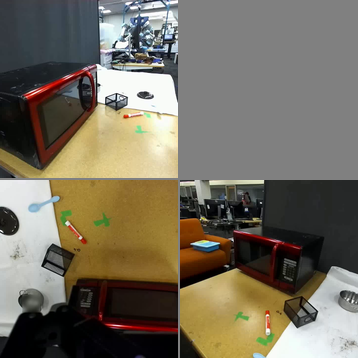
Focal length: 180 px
Query: distance from camera to the blue spoon at x=43, y=204, in m?
Result: 0.712
Query: farther from camera: the surface at x=100, y=272 than the surface at x=85, y=197? Write 1 for yes and 0 for no.
Result: 1
Query: In this picture, how far from the camera is the black lid at x=5, y=221, in m?
Result: 0.767
Query: i need the depth for the surface at x=173, y=203
In m, please.
Result: 0.644
Query: camera to the surface at x=76, y=277 distance pls
In m, please.
Result: 0.879
Query: Can you tell if the surface at x=142, y=301 is closer to the camera than the surface at x=15, y=256? Write 1 for yes and 0 for no.
Result: 1
Query: Judging from the image, how far is the black lid at x=5, y=221 from the surface at x=100, y=272, in m?
Result: 0.461
Query: Estimate depth: the surface at x=89, y=283. In m, please.
Result: 0.833
